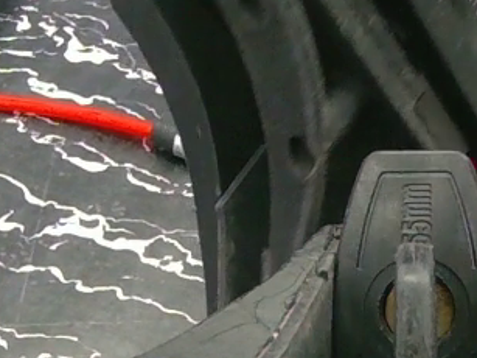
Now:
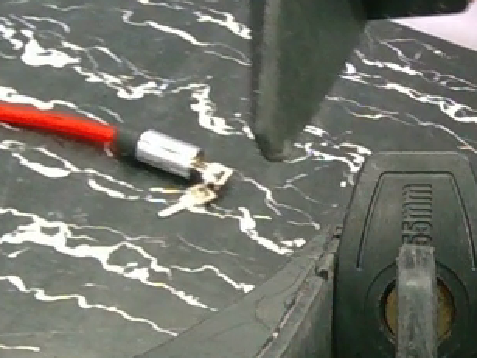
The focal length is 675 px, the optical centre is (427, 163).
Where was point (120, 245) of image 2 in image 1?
[156, 238]
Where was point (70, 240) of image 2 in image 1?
[108, 233]
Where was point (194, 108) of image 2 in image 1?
hidden
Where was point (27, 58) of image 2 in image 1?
[68, 55]
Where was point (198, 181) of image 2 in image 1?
hidden
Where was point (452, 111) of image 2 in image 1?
out of view
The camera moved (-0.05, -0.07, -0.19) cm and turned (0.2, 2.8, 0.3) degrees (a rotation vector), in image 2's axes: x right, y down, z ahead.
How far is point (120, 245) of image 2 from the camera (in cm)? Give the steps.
Match in image 1: (156, 238)
Lens distortion: small
Corrected for the turn = (156, 238) rotated by (-0.2, -2.8, -0.3) degrees = (117, 244)
Disparity in x = 117 - 120 = -3 px, too small to triangulate
Estimated depth ≈ 43.4 cm
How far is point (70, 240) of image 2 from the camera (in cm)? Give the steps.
Match in image 1: (108, 233)
Lens distortion: small
Corrected for the turn = (108, 233) rotated by (-0.2, -2.8, -0.3) degrees = (67, 239)
Disparity in x = 67 - 70 = -3 px, too small to triangulate
Estimated depth ≈ 42.6 cm
